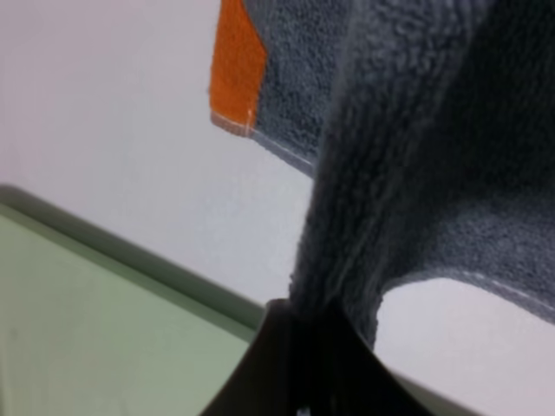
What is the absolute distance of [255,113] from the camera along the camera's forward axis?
19.9 centimetres

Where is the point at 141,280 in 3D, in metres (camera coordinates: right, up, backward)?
(-0.070, -0.039, -0.277)

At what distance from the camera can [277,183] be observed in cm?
21.5

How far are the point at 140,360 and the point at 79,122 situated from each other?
14.2 cm

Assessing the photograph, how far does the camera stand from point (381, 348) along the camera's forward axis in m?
0.225

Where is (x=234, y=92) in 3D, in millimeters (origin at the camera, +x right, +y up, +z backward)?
(-16, 43, -199)

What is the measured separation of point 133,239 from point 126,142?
0.053 metres

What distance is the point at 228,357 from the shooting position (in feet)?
0.889

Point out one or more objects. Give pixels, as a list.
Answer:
- cloth [408, 156]

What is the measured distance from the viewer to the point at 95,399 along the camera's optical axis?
0.350m

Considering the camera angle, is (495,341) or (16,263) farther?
(16,263)

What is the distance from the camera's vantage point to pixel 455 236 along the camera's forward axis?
0.579 ft

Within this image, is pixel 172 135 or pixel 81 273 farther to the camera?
pixel 81 273

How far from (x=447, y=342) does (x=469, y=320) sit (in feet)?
0.048

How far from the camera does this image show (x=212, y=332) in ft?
0.881

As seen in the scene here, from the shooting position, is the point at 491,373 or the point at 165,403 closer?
the point at 491,373

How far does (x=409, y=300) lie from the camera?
0.685 feet

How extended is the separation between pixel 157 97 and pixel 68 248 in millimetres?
118
